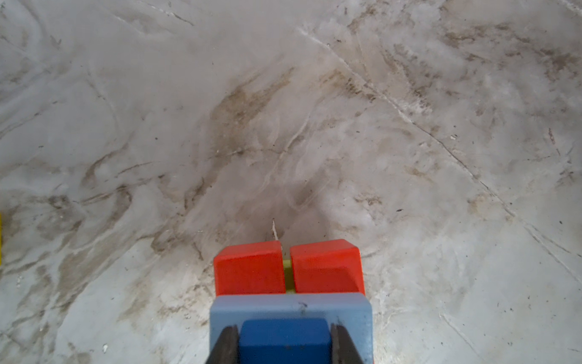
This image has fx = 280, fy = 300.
A string stretched from point (142, 166) to point (119, 24) would measure 8.0 centimeters.
From the lens, point (3, 81) is about 16.4 centimeters away.
The depth at point (142, 166) is 16.5 centimeters.
Of point (242, 279) and point (76, 51), the more remote from the camera is point (76, 51).
